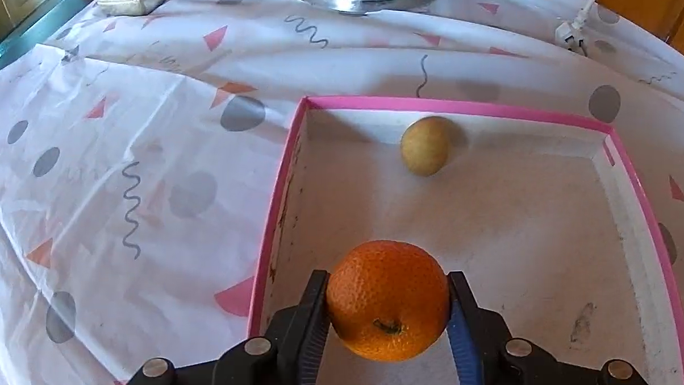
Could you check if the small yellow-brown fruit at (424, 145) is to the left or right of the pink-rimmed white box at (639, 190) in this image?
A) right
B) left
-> B)
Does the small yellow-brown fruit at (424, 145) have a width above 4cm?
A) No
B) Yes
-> A)
